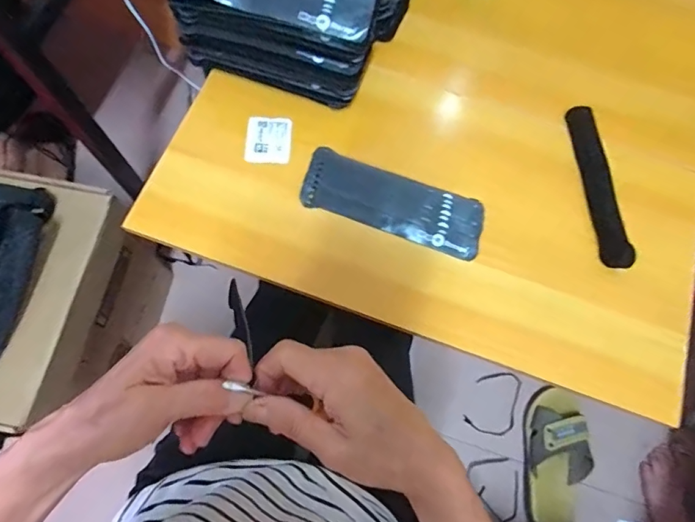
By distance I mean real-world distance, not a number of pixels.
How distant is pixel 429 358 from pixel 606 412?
44.5 cm

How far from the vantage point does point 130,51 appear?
1.082 metres

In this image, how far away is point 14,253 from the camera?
589 millimetres

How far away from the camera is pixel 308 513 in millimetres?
388

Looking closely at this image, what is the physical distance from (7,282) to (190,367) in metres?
0.486

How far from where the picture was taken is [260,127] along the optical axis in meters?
0.514

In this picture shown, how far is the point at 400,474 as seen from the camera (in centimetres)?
24.3

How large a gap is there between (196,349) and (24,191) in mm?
553

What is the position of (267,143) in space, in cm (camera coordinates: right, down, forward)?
(-9.2, -13.5, 50.8)

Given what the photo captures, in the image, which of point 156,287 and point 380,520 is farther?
point 156,287

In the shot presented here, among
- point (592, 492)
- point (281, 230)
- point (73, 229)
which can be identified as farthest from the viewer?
point (592, 492)

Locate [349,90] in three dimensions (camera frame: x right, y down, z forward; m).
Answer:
(0.002, -0.191, 0.497)

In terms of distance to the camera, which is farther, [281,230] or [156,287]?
[156,287]

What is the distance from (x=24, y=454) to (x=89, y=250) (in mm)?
431

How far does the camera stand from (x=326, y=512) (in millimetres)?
402

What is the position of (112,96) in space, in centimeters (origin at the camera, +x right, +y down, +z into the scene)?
(-59.5, -41.6, 112.4)

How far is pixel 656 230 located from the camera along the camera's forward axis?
49.7 cm

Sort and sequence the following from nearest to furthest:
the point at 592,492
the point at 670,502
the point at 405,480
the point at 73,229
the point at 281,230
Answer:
the point at 405,480, the point at 281,230, the point at 73,229, the point at 670,502, the point at 592,492

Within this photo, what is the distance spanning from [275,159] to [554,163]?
1.063ft

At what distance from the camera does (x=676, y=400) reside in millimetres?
437

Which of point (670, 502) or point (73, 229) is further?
point (670, 502)

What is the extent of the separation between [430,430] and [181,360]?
0.142 metres

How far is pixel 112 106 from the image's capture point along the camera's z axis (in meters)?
1.138
